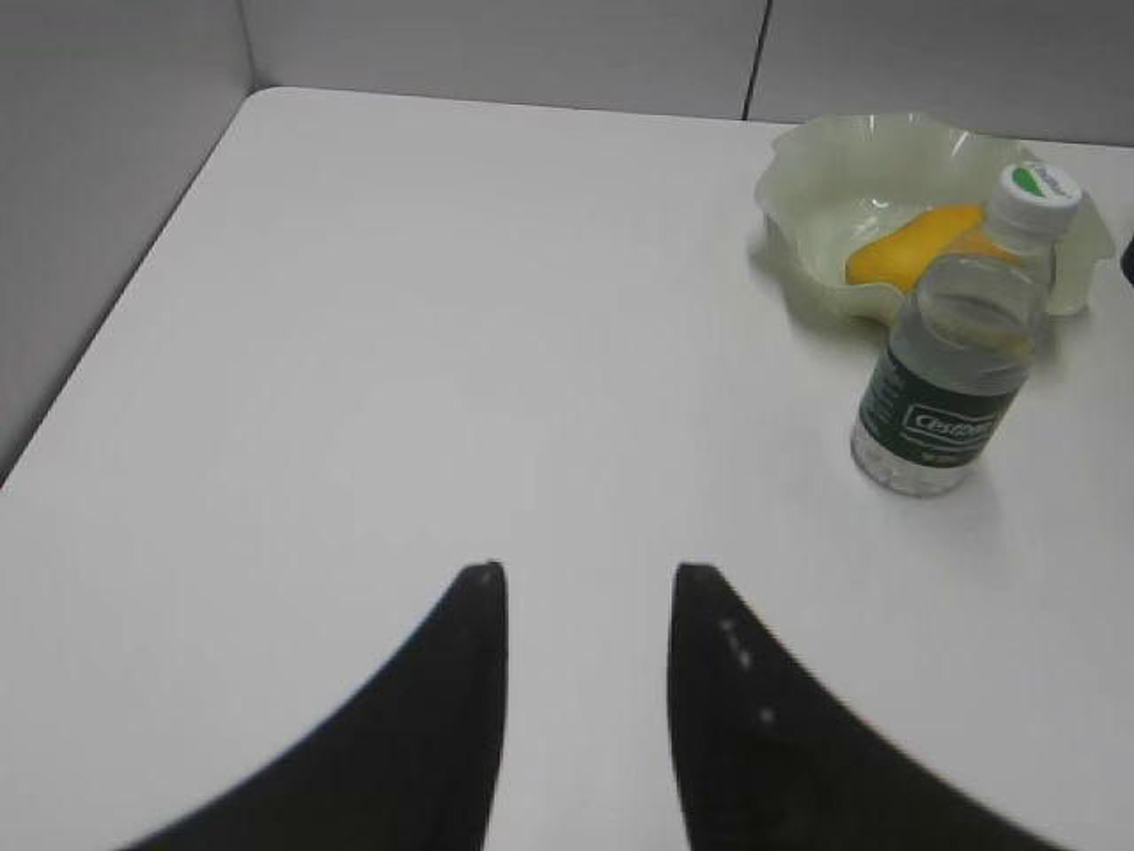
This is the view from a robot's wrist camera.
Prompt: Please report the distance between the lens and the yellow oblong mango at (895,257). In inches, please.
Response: It's roughly 20.3 in from the lens.

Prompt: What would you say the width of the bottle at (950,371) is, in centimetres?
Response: 5.8 cm

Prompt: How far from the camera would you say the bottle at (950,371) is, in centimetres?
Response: Roughly 38.7 cm from the viewpoint.

